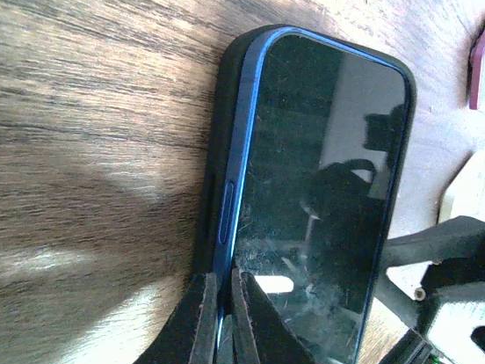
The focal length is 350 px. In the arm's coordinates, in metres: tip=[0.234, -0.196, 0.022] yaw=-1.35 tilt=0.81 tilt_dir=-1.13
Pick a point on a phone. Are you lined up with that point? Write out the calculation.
Phone: pixel (310, 126)
Spot straight below the gripper: (223, 293)
Gap right in the image ≈ 0.030 m
Gap up in the image ≈ 0.043 m
Image right, in the arm's axes = (cos(yaw), sin(yaw)) = (cos(-1.35), sin(-1.35)) = (0.219, -0.976)
Image up, in the arm's axes = (-sin(yaw), cos(yaw)) = (0.976, 0.219)
Move = gap right × image right + gap up × image up = 0.030 × (0.219, -0.976) + 0.043 × (0.976, 0.219) = (0.049, -0.020) m
Target = tip + move = (0.234, -0.196) + (0.049, -0.020) = (0.283, -0.216) m
Length of the move = √(0.049² + (-0.020)²) = 0.053 m
Lined up (within 0.02 m)? 0.053 ≥ 0.02, so no
